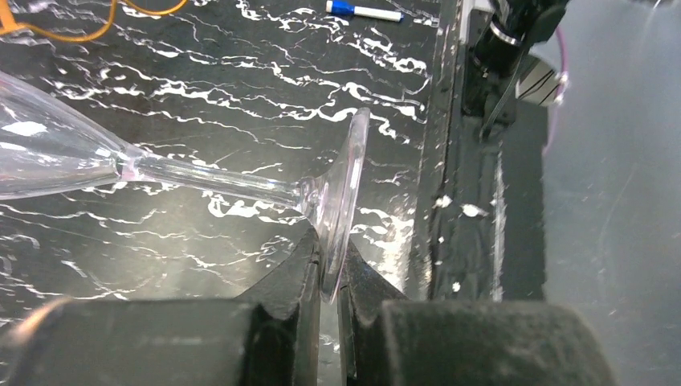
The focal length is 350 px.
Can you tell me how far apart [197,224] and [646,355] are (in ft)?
1.545

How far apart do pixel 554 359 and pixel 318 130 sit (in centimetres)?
39.6

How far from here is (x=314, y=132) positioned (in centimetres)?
41.2

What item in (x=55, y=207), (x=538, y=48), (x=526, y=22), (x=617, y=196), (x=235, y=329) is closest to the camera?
(x=235, y=329)

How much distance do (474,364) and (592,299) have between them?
43.1 centimetres

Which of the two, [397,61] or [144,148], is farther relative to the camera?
[397,61]

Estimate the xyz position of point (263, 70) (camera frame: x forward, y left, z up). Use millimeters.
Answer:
(442, 90, 161)

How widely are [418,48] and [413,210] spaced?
24.5cm

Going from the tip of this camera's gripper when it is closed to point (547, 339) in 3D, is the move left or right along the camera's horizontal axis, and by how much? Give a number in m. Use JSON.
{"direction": "right", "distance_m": 0.022}

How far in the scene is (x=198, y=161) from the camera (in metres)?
0.382

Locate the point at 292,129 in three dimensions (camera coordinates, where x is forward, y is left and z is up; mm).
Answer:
(410, 49, 78)

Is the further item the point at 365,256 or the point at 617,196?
the point at 617,196

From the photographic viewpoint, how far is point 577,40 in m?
0.521

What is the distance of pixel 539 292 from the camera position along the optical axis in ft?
1.174

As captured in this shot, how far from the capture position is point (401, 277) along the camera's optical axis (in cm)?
35.4

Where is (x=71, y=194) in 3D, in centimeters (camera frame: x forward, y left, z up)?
(35.4, 27.1, 0.2)

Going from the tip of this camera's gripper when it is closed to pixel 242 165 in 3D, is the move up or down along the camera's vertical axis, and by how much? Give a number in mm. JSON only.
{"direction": "up", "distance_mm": 52}

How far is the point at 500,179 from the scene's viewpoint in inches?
16.10

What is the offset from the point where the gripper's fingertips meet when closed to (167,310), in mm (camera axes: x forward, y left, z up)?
(-116, 14, 7)

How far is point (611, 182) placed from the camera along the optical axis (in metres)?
0.423

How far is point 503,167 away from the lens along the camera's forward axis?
1.366 feet

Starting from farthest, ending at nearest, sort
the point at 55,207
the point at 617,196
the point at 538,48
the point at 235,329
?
the point at 538,48 > the point at 617,196 > the point at 55,207 > the point at 235,329

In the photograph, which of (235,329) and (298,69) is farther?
(298,69)

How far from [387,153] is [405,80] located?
11.8 centimetres

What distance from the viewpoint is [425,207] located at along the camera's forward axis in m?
0.389

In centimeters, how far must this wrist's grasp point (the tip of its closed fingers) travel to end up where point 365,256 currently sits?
21.6

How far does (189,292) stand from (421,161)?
286 mm
